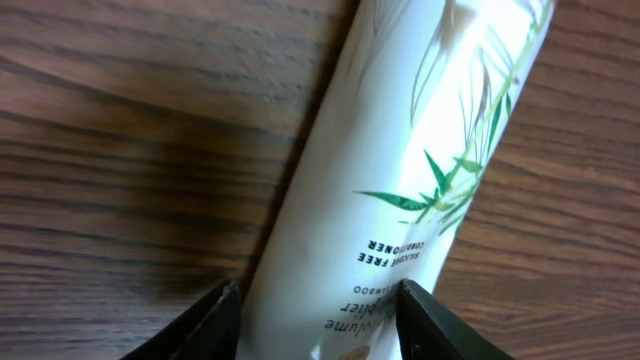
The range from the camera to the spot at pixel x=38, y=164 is 0.088 m.
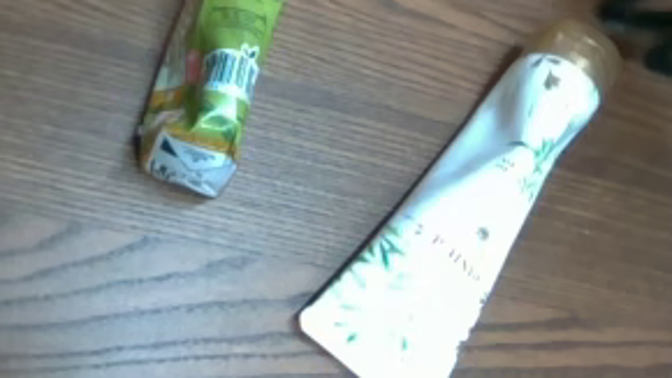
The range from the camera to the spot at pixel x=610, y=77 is 0.442 m.
